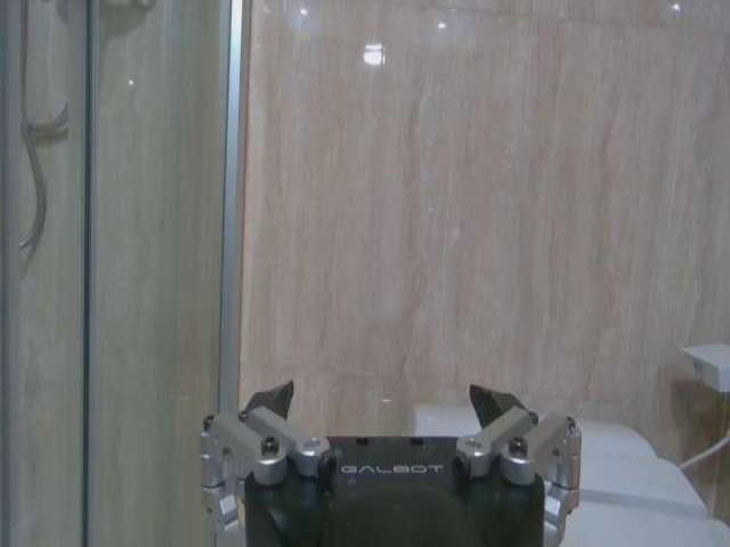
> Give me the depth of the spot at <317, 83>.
82.0cm
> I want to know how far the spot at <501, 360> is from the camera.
80.6cm
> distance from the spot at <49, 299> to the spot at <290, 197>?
55.9cm
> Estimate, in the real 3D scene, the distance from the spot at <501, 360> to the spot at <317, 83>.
60.7cm
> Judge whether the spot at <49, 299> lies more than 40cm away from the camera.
yes
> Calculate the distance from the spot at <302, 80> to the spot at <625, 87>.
69.3cm
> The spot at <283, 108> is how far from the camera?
82.9cm
